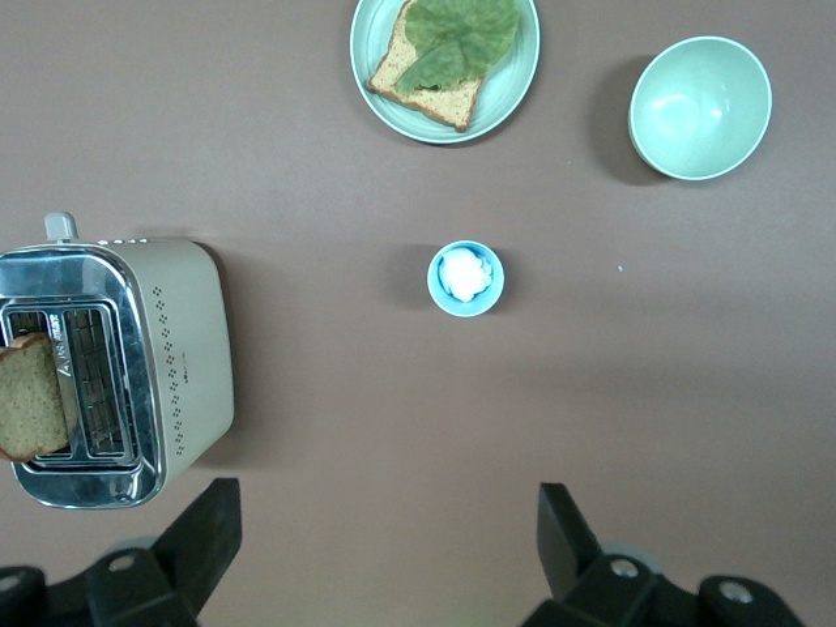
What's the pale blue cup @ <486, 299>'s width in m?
0.080 m
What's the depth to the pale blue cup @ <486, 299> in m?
0.541 m
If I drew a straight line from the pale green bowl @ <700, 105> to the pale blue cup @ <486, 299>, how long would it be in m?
0.307 m
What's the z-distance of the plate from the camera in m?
0.543 m
